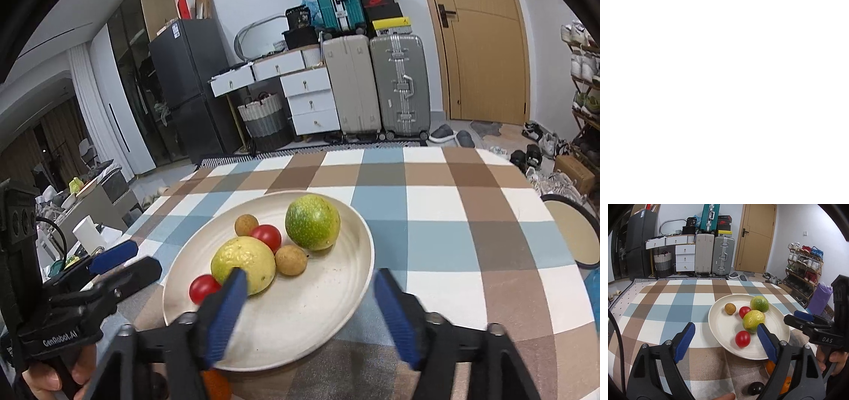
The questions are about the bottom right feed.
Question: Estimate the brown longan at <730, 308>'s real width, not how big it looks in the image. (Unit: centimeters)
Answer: 3.4

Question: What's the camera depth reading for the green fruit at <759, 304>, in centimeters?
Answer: 26.2

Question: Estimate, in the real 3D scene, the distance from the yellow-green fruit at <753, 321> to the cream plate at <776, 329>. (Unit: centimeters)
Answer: 10.7

